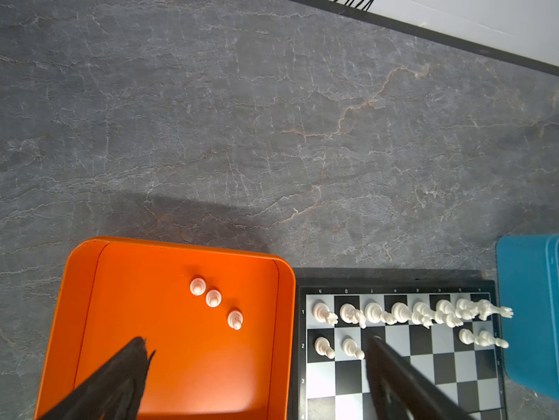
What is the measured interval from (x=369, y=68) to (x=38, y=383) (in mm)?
495

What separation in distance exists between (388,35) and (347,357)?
406 mm

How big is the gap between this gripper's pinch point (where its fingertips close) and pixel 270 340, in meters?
0.17

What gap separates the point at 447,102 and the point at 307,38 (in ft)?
0.75

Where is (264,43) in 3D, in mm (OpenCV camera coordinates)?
(-20, -196, 299)

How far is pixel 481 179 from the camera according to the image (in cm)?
37.5

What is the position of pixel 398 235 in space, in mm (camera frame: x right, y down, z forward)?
(151, 31, 319)

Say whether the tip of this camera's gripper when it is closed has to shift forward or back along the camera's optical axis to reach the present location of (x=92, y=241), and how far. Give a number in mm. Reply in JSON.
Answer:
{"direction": "forward", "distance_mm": 72}

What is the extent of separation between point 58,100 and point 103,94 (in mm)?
42

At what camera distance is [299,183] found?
0.29 metres

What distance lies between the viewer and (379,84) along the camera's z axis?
0.34m

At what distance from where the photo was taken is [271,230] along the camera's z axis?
0.27 meters

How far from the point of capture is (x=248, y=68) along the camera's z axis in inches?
11.33

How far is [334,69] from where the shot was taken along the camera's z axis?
325mm

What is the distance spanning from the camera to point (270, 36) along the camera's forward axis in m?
0.30

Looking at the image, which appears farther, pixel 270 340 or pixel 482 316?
pixel 482 316

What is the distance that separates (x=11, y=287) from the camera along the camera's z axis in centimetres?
18.8

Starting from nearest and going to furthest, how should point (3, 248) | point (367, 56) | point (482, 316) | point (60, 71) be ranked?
point (3, 248)
point (60, 71)
point (482, 316)
point (367, 56)

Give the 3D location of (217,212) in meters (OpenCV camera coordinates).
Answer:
(-0.069, 0.003, 0.253)

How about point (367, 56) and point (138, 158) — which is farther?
point (367, 56)

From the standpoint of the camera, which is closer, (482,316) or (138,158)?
(138,158)

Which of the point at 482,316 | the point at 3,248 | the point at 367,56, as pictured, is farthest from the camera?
the point at 367,56

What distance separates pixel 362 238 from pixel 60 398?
0.33 m

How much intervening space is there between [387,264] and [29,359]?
0.38 meters

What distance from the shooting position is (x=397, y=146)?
33.8 centimetres

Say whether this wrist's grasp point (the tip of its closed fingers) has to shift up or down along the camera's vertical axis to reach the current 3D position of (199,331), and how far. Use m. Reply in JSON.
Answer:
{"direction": "down", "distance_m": 0.062}

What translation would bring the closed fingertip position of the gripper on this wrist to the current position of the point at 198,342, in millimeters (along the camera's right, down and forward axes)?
(-71, 72, 133)
